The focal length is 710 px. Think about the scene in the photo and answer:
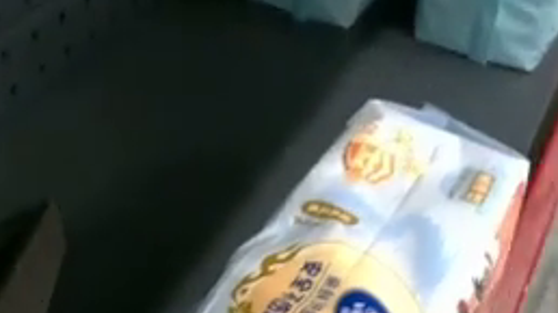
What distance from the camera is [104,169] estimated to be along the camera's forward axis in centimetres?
41.3

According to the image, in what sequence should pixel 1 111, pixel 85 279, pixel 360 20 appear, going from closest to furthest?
pixel 85 279, pixel 1 111, pixel 360 20

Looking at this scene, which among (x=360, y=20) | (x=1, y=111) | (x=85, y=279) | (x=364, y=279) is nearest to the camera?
(x=364, y=279)

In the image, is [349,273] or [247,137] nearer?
[349,273]

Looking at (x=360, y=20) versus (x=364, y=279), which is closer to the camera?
(x=364, y=279)

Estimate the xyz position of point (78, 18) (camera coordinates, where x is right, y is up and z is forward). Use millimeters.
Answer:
(-132, 89, 475)

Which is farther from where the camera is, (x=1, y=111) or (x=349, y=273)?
(x=1, y=111)

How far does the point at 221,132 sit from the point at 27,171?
118 millimetres

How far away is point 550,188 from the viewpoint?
0.436 meters

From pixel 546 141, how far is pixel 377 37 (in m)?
0.150

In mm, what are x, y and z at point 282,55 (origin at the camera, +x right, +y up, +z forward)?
(1, 70, 510)

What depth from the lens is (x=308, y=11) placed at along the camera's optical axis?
1.743 feet

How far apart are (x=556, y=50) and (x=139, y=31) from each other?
300mm

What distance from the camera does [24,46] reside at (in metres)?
0.439

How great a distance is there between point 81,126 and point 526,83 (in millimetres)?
297

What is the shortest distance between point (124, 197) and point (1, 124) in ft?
0.336

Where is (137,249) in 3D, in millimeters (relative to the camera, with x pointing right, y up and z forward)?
(-76, -50, 369)

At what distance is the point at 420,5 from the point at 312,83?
0.331ft

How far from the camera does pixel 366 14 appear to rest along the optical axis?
1.822 feet

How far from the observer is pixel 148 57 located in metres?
0.502

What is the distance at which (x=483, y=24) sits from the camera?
0.495 m

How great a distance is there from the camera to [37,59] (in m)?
0.451

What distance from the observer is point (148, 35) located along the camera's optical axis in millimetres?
524
